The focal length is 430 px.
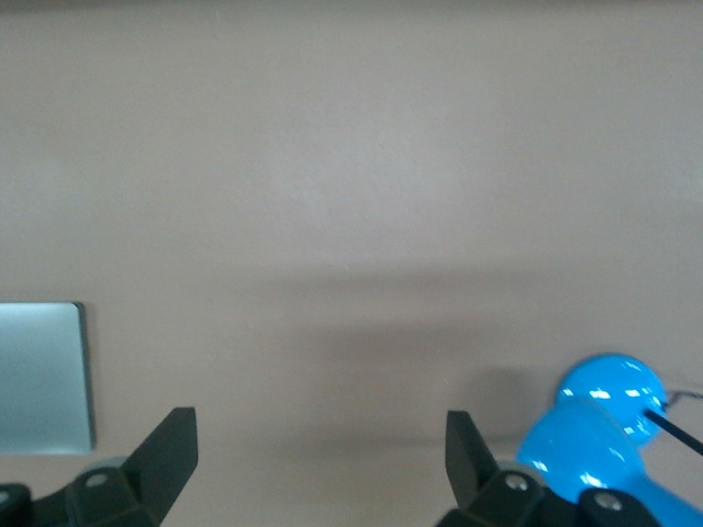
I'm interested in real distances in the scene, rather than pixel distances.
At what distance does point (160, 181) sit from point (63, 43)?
210mm

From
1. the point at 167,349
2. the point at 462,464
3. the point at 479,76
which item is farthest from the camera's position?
the point at 167,349

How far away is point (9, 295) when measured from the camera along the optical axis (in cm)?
57.0

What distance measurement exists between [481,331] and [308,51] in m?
0.419

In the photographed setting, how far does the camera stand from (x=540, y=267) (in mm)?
546

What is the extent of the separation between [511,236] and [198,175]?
410 mm

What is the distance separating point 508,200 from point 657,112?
0.689 ft

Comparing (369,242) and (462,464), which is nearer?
(462,464)

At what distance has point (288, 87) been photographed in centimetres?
53.1

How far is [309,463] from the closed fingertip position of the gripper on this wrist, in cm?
47.4

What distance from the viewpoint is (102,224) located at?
55.6cm

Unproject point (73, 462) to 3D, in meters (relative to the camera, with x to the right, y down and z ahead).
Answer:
(-0.396, 0.278, 0.592)

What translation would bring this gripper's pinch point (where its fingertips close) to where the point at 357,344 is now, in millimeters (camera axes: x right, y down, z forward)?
(15, 45, 400)

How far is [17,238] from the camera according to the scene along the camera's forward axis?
1.844 ft

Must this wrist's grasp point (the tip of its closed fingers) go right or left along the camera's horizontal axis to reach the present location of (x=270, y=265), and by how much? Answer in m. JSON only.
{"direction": "left", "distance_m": 0.098}

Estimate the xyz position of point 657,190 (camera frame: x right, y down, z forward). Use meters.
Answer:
(0.382, -0.094, 0.531)

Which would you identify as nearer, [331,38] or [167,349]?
[331,38]

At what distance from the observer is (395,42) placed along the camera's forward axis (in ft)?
1.711

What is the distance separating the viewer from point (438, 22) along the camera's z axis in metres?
0.517

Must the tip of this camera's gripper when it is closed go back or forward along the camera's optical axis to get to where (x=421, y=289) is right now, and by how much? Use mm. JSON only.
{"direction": "forward", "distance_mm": 389}

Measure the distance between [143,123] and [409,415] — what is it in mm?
517

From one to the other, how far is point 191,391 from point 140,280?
0.165 m

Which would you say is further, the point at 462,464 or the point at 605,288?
the point at 605,288

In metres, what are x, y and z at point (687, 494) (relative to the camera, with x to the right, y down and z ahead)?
(0.452, 0.312, 0.575)

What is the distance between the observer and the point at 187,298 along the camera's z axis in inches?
22.19

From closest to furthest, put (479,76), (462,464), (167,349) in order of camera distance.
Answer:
1. (462,464)
2. (479,76)
3. (167,349)

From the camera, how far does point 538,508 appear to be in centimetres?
9.6
